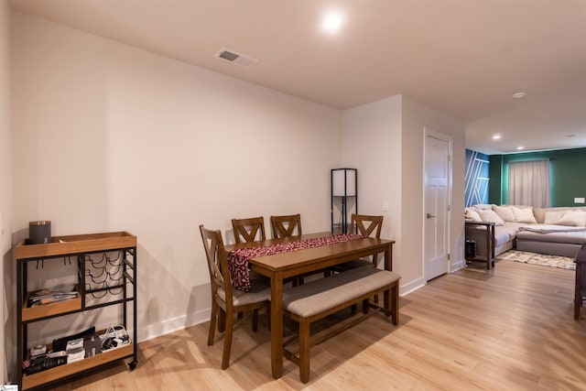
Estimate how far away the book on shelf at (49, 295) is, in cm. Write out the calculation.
Edges: (28, 299), (77, 288)
Real size: about 33.6 cm
Size in pixels = sqrt((77 - 28)^2 + (299 - 288)^2) = 50 px
Focal length: about 290 px
Depth = focal length * real size / size in pixels = 290 * 33.6 / 50 = 194.9 cm
